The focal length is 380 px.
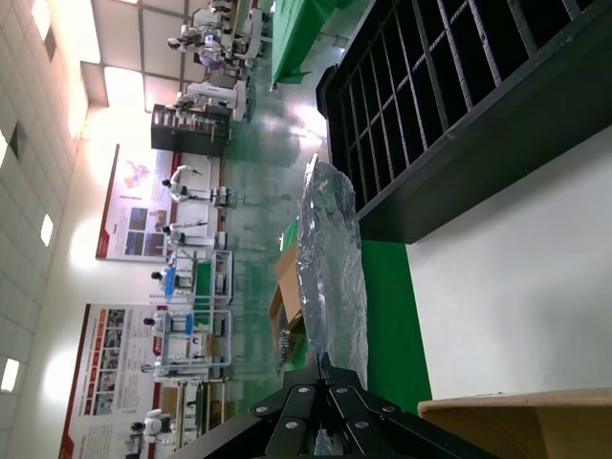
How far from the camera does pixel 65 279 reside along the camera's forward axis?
6892mm

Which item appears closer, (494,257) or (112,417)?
(494,257)

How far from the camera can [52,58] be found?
618.6 centimetres

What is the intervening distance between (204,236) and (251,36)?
13.003ft

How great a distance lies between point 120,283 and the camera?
7.145 m

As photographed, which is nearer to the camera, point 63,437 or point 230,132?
point 63,437

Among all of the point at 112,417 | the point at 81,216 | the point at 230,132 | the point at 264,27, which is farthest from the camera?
the point at 230,132

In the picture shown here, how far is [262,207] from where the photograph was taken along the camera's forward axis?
16.819ft

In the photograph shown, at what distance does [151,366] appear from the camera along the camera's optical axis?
669.4 centimetres

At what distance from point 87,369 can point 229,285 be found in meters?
2.893

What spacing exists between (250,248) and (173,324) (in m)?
2.182

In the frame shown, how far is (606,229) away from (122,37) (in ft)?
27.041

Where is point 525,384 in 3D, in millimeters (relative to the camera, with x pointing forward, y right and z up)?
(441, 264, -187)

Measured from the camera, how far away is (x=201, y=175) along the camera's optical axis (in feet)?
26.990

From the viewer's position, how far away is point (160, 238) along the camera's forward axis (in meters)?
7.624

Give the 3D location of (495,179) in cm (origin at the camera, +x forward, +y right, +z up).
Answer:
(47.2, 24.3, 6.1)

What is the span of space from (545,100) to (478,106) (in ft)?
0.185

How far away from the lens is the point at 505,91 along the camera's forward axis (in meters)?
0.328

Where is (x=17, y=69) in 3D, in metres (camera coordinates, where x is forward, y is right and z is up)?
(5.210, -4.011, 2.225)

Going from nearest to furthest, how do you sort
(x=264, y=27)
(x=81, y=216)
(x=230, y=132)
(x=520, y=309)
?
1. (x=520, y=309)
2. (x=264, y=27)
3. (x=81, y=216)
4. (x=230, y=132)

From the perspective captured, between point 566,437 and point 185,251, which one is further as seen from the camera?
point 185,251

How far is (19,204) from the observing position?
5.570 metres

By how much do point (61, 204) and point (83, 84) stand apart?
2.573 m
